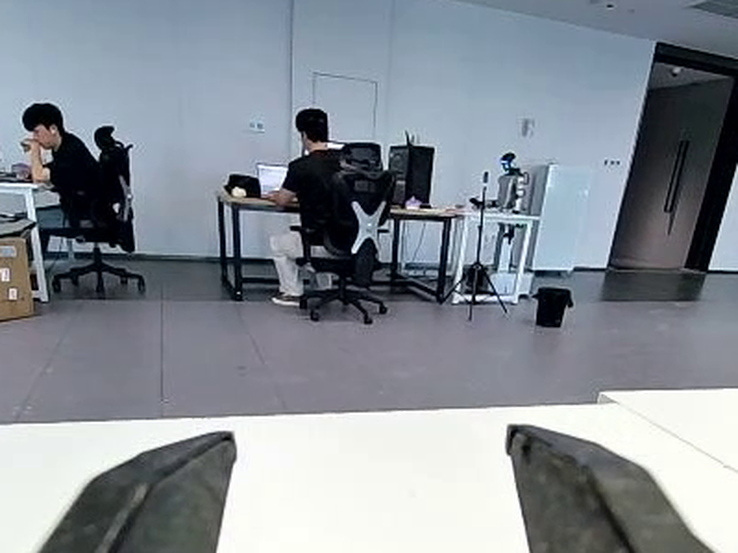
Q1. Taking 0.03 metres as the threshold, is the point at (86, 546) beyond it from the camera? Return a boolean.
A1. true

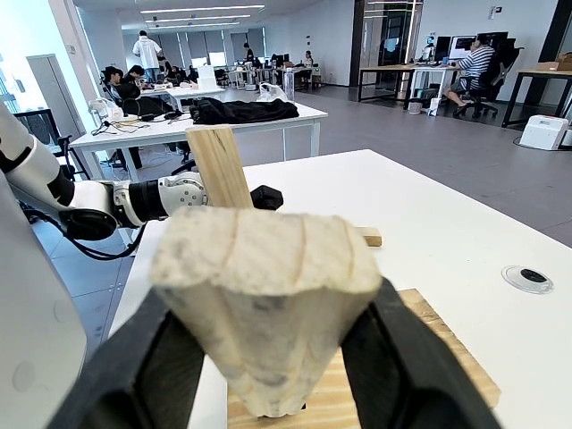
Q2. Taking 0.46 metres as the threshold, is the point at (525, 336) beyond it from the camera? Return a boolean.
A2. false

